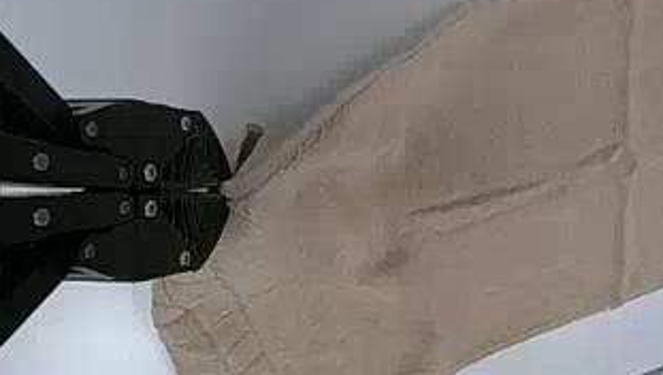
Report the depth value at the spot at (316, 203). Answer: Approx. 13.2 in.
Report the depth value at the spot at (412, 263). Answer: Approx. 14.6 in.
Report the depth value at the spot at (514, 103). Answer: Approx. 12.8 in.
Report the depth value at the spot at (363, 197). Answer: Approx. 13.3 in.
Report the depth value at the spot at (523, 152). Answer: Approx. 13.5 in.
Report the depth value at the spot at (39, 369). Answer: Approx. 14.1 in.
